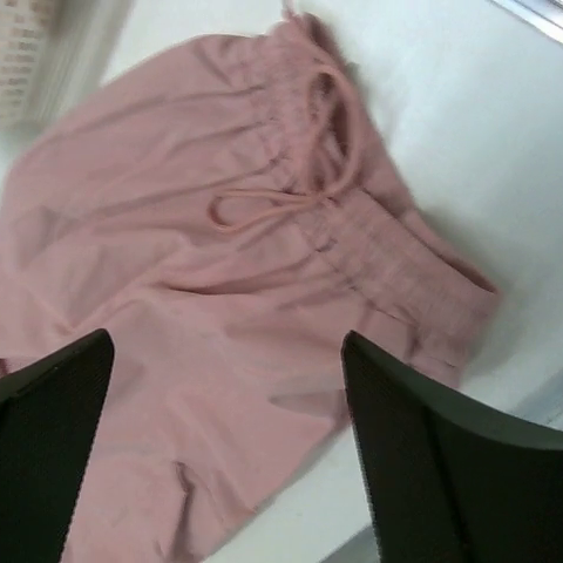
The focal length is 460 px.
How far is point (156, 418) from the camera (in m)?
0.420
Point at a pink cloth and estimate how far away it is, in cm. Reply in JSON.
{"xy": [228, 316], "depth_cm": 33.9}
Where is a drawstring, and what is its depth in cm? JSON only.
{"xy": [317, 157], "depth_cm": 30.2}
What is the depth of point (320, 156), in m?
0.301
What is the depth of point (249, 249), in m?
0.314
